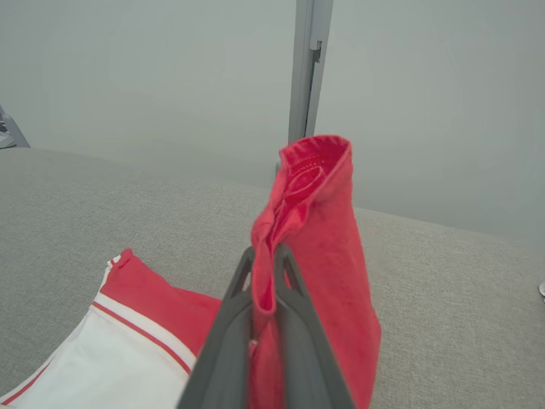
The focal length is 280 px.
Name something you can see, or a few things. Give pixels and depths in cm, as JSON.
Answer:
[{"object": "upright metal post", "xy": [306, 63], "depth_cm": 56.8}, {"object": "plain pale wall", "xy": [465, 85], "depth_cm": 49.3}]

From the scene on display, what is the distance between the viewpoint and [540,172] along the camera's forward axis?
0.531m

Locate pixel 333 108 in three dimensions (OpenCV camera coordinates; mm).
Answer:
(122, -192, 588)

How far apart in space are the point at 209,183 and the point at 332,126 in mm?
314

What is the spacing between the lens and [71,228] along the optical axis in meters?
0.334

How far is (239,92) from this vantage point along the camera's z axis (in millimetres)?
641

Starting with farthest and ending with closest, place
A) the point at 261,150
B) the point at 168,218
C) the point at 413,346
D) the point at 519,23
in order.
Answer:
1. the point at 261,150
2. the point at 519,23
3. the point at 168,218
4. the point at 413,346

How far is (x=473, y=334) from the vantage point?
253 millimetres

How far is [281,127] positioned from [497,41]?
1.301ft

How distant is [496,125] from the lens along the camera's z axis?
0.512 metres

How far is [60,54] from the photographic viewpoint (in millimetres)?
710

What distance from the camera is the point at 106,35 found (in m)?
0.647

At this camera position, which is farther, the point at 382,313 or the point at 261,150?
the point at 261,150

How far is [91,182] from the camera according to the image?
1.387ft

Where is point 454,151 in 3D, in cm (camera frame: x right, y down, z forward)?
(35.1, -10.1, 56.2)

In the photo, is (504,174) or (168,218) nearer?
(168,218)

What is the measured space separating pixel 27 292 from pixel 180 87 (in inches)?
21.62

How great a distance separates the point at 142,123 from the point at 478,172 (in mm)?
804
